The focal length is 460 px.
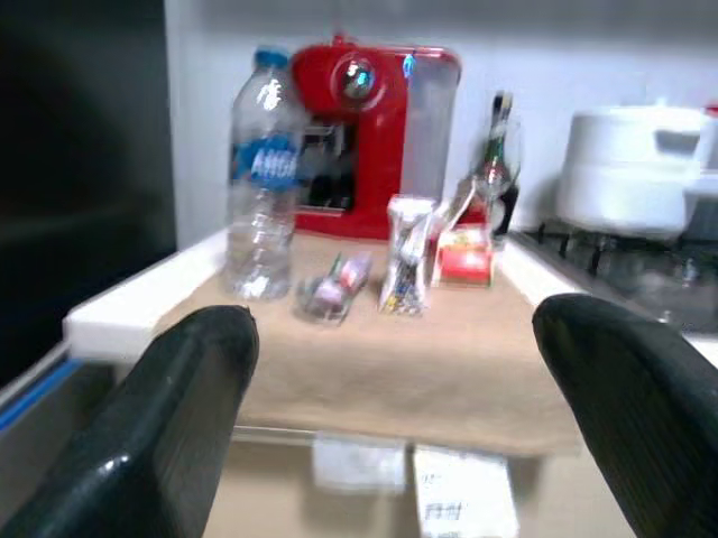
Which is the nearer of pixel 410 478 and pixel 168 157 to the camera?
pixel 410 478

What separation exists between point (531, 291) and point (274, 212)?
28.6 centimetres

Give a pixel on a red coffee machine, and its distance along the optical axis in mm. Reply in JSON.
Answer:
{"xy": [377, 133], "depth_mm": 626}

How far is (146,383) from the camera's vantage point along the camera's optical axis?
64 mm

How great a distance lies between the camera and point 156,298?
39.8 cm

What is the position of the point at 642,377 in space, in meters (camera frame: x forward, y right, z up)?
(0.068, 0.042, -0.016)

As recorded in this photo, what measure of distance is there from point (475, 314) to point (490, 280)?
8.2cm

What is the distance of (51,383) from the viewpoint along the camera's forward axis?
38.9cm

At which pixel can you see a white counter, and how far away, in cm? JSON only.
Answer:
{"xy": [113, 318], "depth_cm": 35.5}

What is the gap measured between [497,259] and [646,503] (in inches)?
23.15

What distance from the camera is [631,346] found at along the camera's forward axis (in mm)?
72

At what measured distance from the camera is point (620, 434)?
7.3cm

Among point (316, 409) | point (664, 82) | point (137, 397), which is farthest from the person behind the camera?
point (664, 82)

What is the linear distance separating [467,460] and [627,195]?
46.3cm

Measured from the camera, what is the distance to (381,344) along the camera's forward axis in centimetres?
34.4

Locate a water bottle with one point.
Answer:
(260,186)

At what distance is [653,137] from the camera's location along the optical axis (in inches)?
23.25

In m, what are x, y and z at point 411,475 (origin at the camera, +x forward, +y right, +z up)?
(0.344, 0.037, -0.154)

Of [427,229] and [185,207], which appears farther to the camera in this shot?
[185,207]

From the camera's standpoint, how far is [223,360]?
0.080 metres
